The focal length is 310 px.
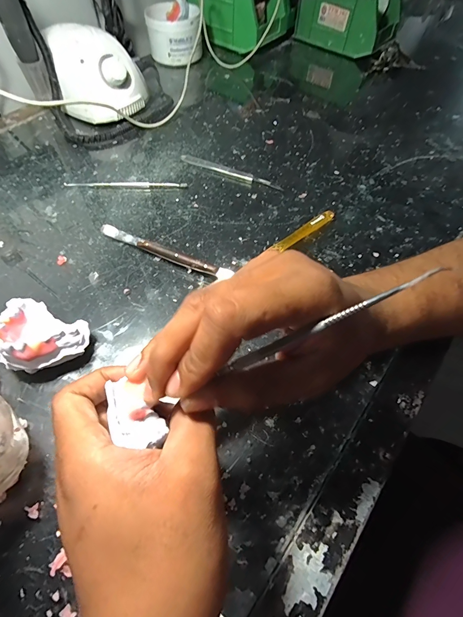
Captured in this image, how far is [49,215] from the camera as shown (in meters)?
0.34

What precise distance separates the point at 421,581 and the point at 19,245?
0.51m

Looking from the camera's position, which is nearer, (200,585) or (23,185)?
(200,585)

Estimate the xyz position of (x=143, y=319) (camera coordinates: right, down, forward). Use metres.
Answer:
(-0.078, 0.010, 0.273)

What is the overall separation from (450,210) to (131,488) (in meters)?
0.41

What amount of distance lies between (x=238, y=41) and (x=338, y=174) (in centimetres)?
38.5

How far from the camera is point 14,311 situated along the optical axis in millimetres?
242

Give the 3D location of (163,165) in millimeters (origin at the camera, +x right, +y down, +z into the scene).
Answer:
(-87, -183, 392)

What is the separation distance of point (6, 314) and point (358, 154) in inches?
17.50

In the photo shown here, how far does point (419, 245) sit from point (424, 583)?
0.32 m

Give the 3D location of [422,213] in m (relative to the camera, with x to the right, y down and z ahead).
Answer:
(0.219, -0.109, 0.352)

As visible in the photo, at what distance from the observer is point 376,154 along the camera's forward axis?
415mm

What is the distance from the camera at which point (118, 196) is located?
0.36 metres

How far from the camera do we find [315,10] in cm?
57.2

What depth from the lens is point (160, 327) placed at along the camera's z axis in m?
0.27

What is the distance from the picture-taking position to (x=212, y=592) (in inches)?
4.60

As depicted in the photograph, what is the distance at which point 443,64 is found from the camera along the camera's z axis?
23.40 inches

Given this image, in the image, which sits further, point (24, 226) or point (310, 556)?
point (24, 226)

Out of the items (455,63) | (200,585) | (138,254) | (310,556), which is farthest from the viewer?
(455,63)

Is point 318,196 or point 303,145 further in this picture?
point 303,145

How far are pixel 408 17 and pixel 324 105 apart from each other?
39.24 inches

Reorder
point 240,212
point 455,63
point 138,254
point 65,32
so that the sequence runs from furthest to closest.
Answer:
point 455,63 → point 65,32 → point 240,212 → point 138,254

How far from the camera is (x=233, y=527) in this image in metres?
0.19
